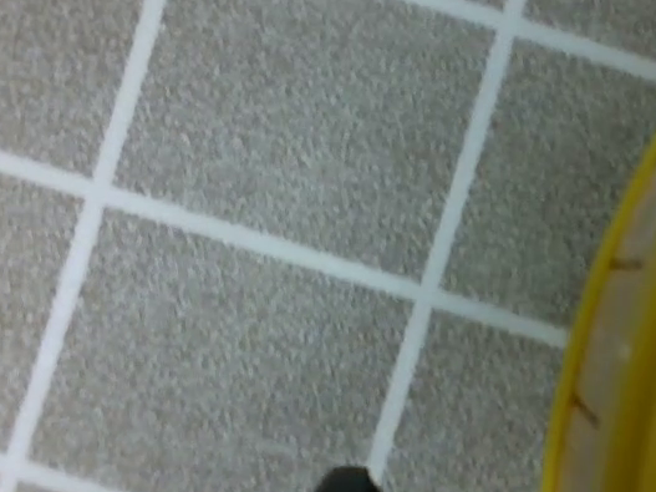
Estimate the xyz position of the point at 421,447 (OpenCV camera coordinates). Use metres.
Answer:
(0.012, 0.027, 0.147)

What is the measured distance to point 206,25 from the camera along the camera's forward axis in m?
0.152

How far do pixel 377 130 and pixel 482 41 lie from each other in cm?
1.8

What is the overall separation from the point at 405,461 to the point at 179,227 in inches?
1.68

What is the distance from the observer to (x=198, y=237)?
0.151 m

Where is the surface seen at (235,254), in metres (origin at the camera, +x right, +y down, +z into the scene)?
(-0.012, 0.001, 0.151)

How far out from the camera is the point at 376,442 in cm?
14.8

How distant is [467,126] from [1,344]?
67 millimetres

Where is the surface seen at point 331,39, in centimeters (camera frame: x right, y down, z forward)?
(0.1, -2.7, 15.0)

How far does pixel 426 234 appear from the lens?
14.8 centimetres

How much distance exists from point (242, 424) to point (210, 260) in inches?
0.86

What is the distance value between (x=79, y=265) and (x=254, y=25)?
0.039 m

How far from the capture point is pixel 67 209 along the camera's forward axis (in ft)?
0.502

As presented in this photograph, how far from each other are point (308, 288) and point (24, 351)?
0.123ft

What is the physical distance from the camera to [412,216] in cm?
14.8

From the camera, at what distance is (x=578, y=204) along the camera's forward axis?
0.146 metres

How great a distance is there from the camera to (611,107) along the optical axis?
0.145 meters

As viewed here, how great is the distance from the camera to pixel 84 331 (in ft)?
0.500
